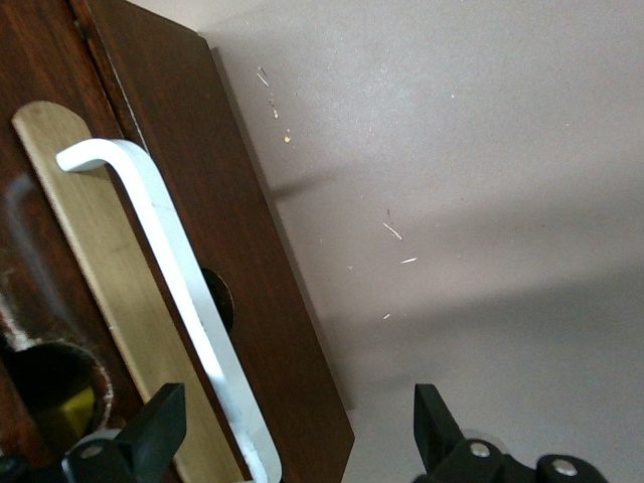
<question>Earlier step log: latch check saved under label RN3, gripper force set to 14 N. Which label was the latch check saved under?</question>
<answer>RN3</answer>
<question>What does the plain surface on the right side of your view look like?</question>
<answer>Smooth, pale grey, with small scraps on it</answer>
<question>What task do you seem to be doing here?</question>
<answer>Possibly grasping a door handle</answer>
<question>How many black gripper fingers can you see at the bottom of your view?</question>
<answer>Two black gripper fingers are visible.</answer>
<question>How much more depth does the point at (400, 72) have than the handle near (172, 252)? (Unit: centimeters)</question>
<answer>Roughly 10.2 cm.</answer>
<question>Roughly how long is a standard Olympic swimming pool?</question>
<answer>A standard Olympic swimming pool is 50 metres long.</answer>
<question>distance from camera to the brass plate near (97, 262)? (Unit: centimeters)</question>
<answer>Roughly 14.7 cm.</answer>
